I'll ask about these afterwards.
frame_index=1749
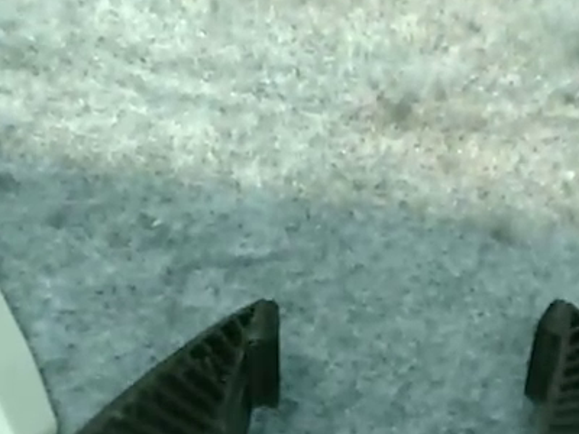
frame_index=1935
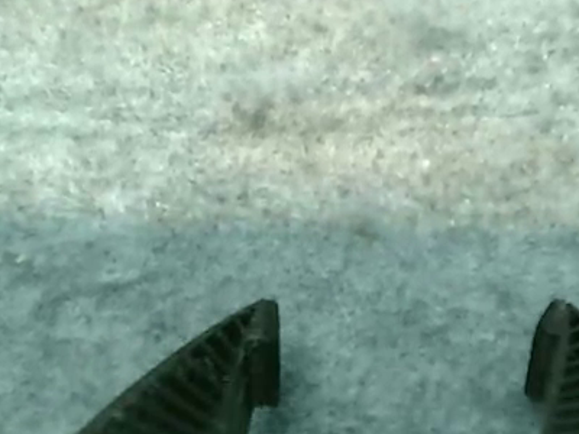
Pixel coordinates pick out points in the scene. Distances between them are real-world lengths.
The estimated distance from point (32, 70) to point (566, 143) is 116 millimetres.
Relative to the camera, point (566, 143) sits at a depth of 128 millimetres.
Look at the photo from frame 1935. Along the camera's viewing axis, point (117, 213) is 142 millimetres out.
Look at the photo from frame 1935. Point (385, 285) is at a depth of 131 millimetres.
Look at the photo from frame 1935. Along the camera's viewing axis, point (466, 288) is 128 millimetres out.
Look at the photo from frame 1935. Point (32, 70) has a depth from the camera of 149 millimetres.
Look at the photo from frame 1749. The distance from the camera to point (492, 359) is 126 millimetres.
